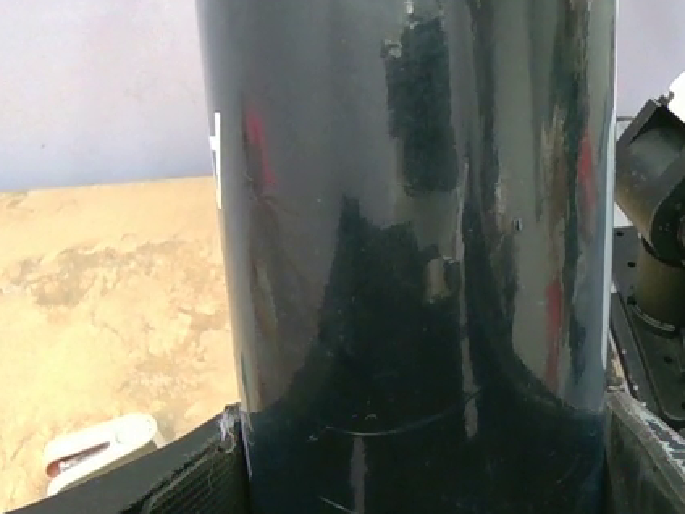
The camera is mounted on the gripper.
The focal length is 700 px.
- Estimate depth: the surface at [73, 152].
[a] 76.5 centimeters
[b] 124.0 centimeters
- a
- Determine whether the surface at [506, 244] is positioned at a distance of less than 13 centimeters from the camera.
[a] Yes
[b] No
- a
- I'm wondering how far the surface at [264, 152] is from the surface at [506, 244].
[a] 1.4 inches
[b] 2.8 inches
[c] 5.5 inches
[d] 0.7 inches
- a
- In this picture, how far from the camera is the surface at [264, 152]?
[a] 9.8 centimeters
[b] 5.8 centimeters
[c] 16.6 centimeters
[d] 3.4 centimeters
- a
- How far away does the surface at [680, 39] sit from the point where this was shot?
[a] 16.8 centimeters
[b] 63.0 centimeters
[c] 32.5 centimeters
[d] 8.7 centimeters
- b
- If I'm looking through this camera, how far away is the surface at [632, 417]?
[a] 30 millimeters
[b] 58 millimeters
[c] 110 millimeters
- c
